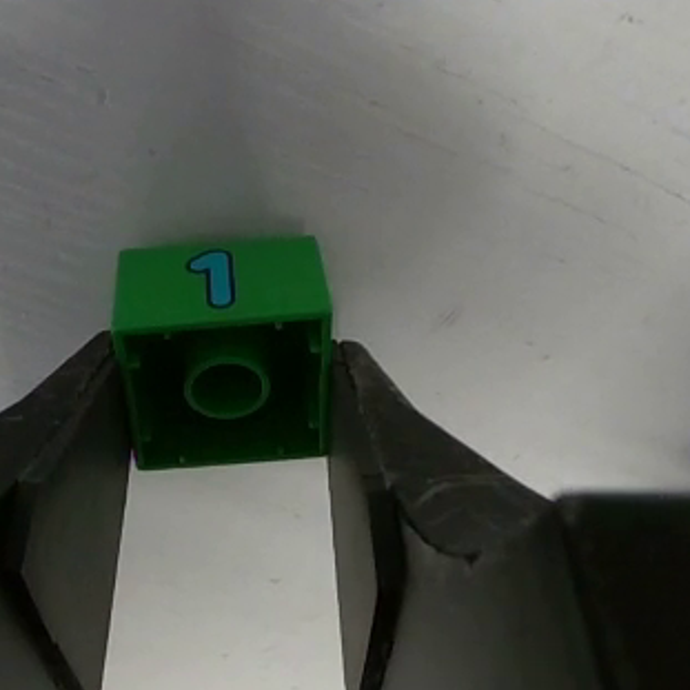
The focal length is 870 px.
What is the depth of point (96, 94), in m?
0.13
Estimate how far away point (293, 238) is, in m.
0.14
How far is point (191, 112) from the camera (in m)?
0.13
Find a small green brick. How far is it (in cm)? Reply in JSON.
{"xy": [222, 322], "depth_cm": 12.8}
